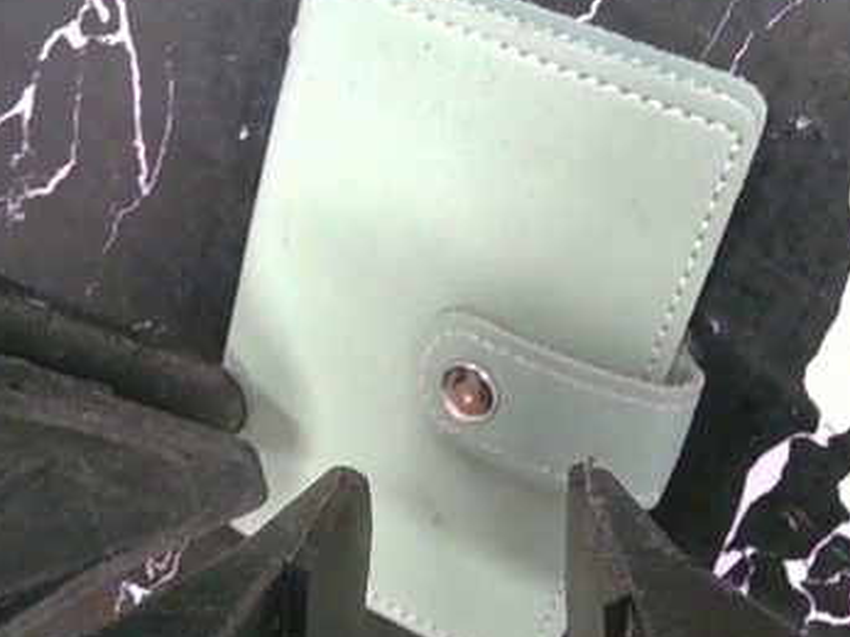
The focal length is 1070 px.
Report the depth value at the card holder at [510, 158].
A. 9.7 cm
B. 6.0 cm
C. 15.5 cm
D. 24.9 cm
C. 15.5 cm
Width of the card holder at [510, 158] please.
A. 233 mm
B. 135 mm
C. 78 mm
C. 78 mm
